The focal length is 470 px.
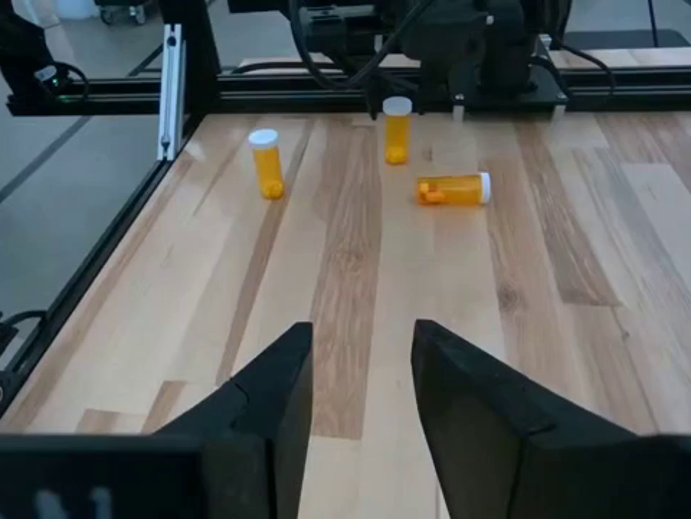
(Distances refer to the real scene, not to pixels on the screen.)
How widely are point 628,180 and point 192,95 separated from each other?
0.486 meters

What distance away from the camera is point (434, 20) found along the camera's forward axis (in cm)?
35.4

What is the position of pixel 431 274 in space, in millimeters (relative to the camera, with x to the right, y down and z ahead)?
(66, 12, 367)

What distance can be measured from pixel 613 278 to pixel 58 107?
0.688 meters

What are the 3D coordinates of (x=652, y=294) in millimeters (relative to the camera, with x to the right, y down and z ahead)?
(219, 25, 342)

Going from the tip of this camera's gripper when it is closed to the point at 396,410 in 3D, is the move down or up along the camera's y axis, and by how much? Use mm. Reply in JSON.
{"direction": "down", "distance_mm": 72}

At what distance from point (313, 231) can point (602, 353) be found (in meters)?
0.237

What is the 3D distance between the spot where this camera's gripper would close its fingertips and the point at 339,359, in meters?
0.209

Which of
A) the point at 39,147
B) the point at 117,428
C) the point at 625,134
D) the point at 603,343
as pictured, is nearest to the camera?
the point at 117,428

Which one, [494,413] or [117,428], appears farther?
[117,428]

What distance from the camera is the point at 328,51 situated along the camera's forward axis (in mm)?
377

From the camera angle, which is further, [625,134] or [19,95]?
[19,95]

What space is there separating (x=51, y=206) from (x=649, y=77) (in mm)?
2019

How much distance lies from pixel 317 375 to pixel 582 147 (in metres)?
0.369

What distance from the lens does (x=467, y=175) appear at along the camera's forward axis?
0.462 meters

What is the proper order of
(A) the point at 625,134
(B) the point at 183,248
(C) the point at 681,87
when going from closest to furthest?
(B) the point at 183,248
(A) the point at 625,134
(C) the point at 681,87

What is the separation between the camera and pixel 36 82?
59.6cm

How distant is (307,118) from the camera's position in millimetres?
567

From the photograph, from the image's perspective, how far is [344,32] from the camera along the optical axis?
1.216 feet

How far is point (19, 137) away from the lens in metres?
2.292

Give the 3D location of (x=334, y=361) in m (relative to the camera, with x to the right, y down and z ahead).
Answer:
(-0.008, 0.068, 0.312)

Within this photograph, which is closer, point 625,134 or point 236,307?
point 236,307

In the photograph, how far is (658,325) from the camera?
0.322 metres

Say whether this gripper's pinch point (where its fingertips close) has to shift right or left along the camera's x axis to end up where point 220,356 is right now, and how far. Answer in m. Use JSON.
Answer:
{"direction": "left", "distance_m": 0.091}

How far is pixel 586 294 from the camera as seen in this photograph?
1.132ft

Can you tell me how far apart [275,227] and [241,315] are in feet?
0.340

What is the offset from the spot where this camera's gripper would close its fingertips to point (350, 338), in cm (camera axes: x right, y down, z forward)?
(-0.1, 3.6, 21.6)
